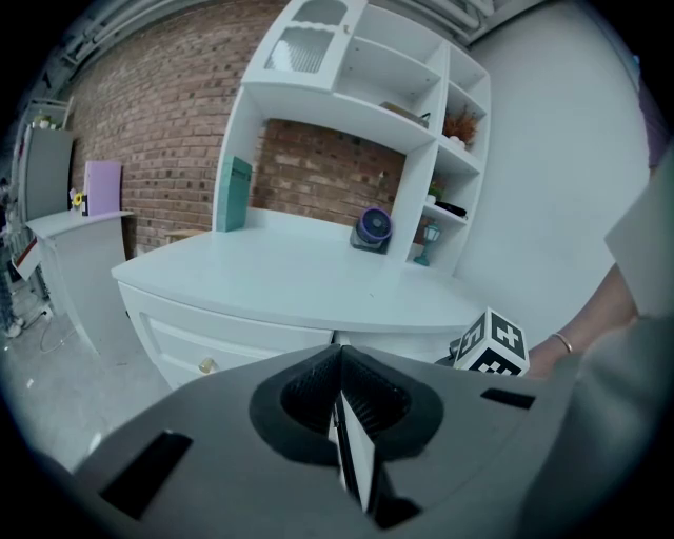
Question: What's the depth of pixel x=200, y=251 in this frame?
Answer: 0.290 m

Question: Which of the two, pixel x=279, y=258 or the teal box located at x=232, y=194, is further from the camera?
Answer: the teal box located at x=232, y=194

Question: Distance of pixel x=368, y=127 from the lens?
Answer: 0.512 m

